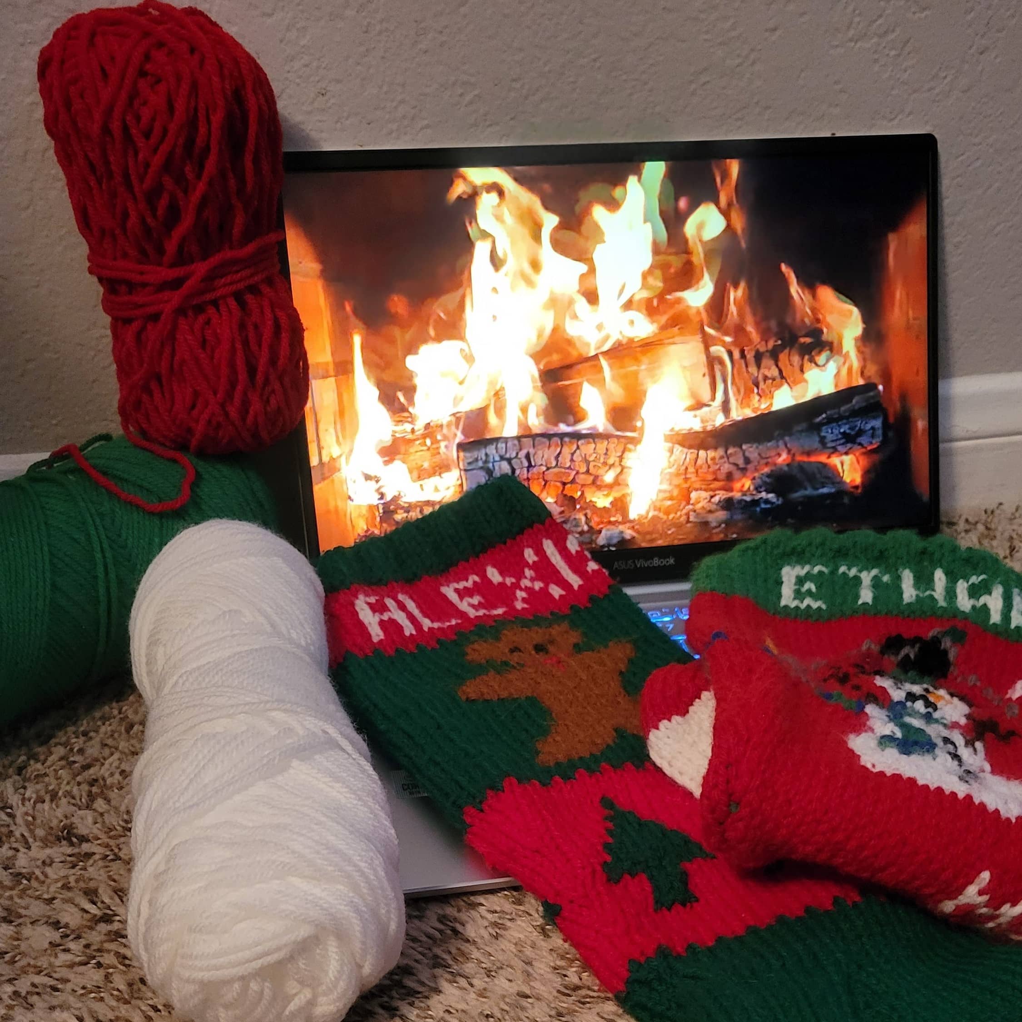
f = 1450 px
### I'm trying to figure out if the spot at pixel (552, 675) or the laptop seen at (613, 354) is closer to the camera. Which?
The spot at pixel (552, 675).

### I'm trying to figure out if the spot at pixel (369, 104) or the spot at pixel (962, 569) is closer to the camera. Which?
The spot at pixel (962, 569).

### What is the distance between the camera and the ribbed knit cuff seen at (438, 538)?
74.0 cm.

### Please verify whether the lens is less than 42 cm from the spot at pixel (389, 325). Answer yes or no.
No.

